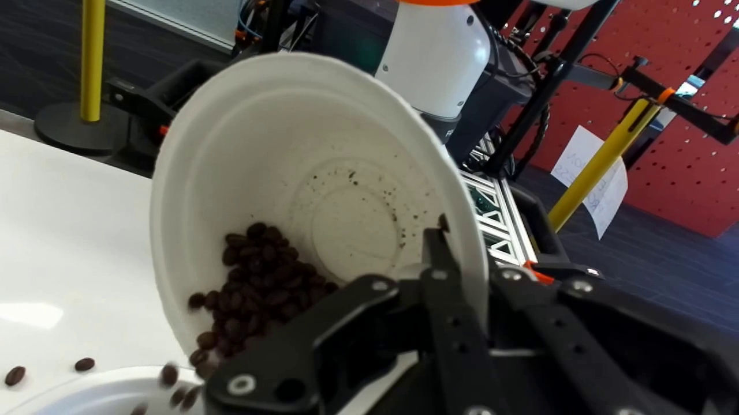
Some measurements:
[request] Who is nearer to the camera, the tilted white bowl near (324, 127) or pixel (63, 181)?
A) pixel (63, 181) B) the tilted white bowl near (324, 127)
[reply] B
